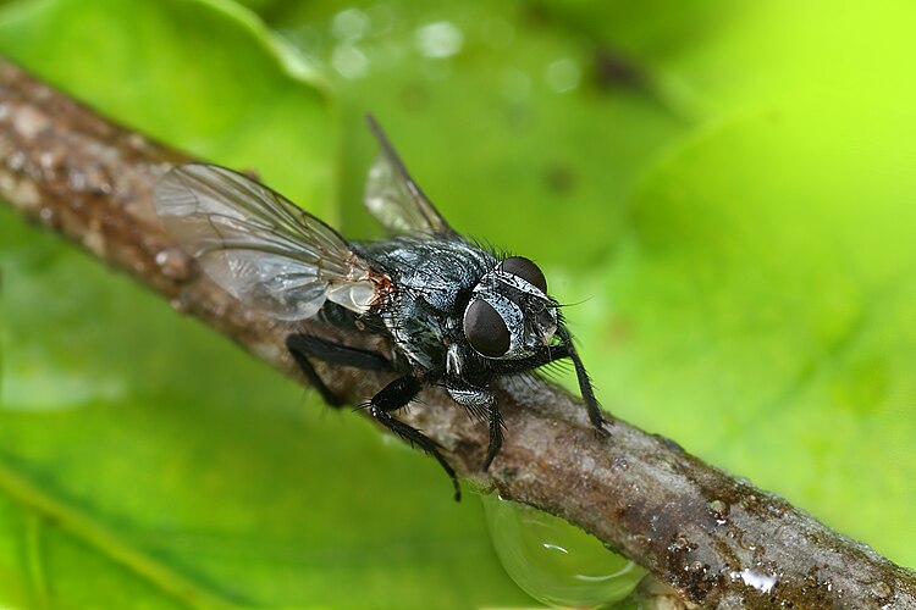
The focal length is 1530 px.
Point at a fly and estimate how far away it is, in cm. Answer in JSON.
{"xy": [378, 289], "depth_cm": 3.6}
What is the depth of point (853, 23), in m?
0.04
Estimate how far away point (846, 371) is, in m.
0.04
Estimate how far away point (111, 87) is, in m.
0.04
